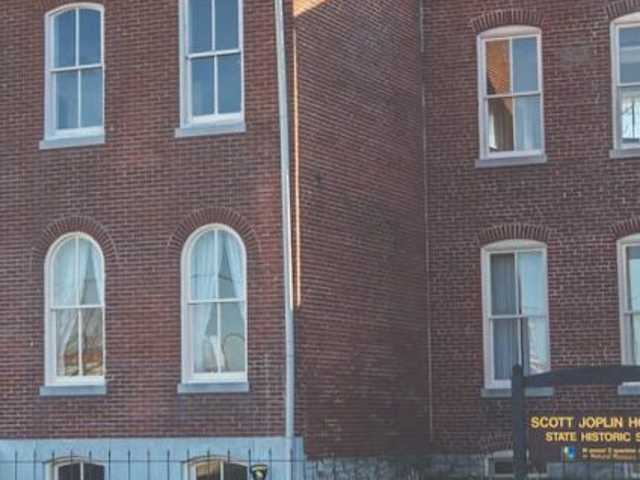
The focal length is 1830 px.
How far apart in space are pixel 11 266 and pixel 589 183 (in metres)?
9.21

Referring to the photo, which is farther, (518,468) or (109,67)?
(109,67)

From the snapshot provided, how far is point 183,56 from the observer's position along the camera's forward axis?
26.9 m

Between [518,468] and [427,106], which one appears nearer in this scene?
[518,468]

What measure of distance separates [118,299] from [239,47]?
13.5 feet

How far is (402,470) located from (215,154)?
19.7 ft

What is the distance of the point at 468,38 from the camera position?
3025 centimetres

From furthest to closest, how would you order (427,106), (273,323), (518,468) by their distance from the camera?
(427,106) > (273,323) > (518,468)

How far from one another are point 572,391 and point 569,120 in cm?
433

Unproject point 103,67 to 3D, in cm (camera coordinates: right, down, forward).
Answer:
(-326, -260, 2740)

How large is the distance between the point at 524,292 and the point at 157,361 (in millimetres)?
6611

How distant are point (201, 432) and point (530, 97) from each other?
8109 millimetres

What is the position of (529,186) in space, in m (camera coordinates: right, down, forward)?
(3.36, -0.87, 29.76)

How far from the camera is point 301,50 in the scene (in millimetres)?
26275

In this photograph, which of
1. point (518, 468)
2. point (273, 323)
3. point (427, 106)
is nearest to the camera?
point (518, 468)

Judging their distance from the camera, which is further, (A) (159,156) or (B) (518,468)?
(A) (159,156)

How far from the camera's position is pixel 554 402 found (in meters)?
29.3

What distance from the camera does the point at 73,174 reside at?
27449 millimetres

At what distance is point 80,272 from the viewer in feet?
90.2

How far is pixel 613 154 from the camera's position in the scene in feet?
95.8

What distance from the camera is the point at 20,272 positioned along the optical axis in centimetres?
2770

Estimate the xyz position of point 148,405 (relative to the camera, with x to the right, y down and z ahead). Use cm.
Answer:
(-248, 239, 2658)

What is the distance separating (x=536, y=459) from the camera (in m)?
22.1
